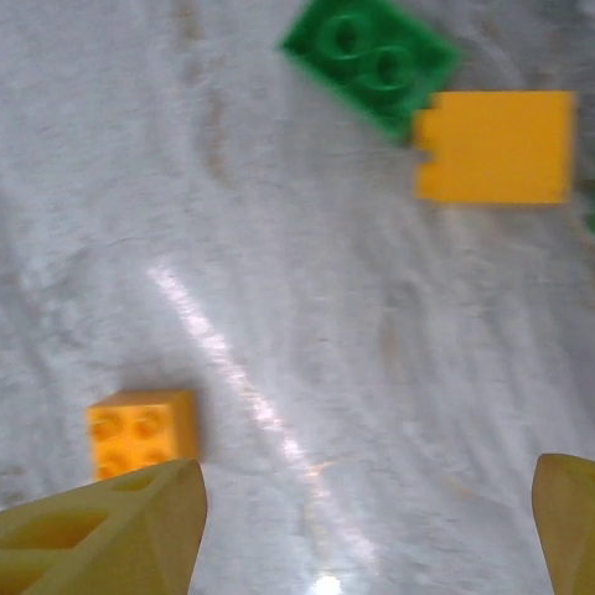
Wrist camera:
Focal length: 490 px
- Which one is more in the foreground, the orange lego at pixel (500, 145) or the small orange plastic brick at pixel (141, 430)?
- the orange lego
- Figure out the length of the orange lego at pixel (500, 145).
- 4.5 cm
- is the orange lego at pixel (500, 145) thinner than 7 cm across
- yes
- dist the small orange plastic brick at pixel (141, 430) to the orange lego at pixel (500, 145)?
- 15.3 cm
